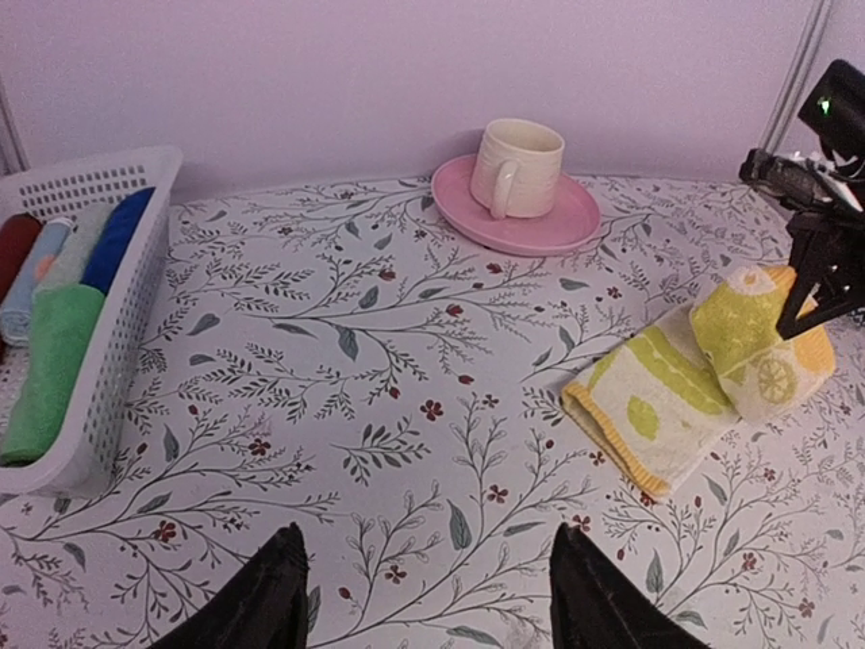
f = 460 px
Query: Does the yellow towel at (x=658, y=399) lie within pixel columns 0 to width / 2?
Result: No.
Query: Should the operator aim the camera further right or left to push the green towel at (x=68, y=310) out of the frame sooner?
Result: Right.
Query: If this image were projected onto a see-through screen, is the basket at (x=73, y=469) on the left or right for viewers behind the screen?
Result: Right.
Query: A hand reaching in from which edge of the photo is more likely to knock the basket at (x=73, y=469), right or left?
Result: Left.
